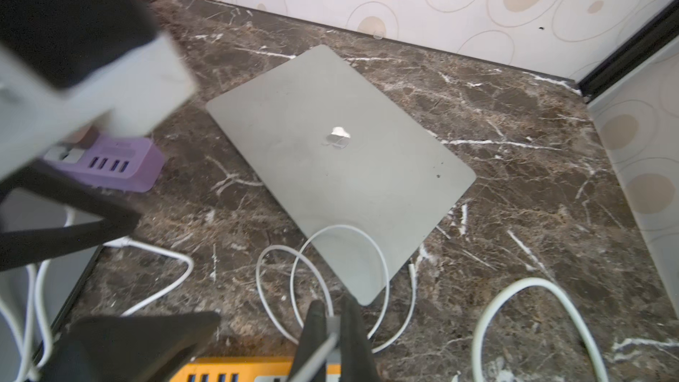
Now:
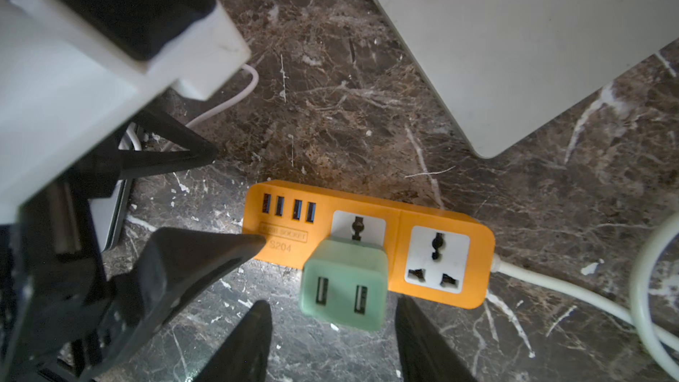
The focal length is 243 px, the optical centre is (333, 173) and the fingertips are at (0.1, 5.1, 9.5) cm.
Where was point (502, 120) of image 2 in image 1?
[369, 276]
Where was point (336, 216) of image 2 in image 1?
out of view
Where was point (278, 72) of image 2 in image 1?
[210, 257]
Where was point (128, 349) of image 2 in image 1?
out of view
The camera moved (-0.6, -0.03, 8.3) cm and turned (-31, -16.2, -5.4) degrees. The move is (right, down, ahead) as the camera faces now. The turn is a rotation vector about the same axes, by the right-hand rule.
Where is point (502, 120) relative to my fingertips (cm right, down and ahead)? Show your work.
Same point in image 1: (369, 276)
Lens distortion: small
Without the rotation = (369, 276) rotated by (31, 16.2, 5.4) degrees = (436, 147)
Shift in x = 436 - 502 = -66 px
Pixels from centre = 436 - 333 = 103 px
Depth = (focal length * move right - pixels from centre * move ahead) / shift = (243 * (-0.6) - 103 * 8.3) / (-66) = (-145.8 - 854.9) / (-66) = -1000.7 / (-66) = 15.2 cm
Right of the camera ~ 10.6 cm
Down from the camera ~ -3.1 cm
From the fingertips = (right, down, depth) - fingertips = (10.6, -3.1, 15.2) - (0.1, 5.1, 9.5) = (10.5, -8.2, 5.7) cm
Between the fingers? no
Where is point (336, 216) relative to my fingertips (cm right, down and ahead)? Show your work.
Same point in image 1: out of view, so can't triangulate
Depth by eye ~ 15.7 cm
Right of the camera ~ 0.2 cm
Down from the camera ~ 2.6 cm
From the fingertips = (right, down, depth) - fingertips = (0.2, 2.6, 15.7) - (0.1, 5.1, 9.5) = (0.1, -2.5, 6.2) cm
Between the fingers? no
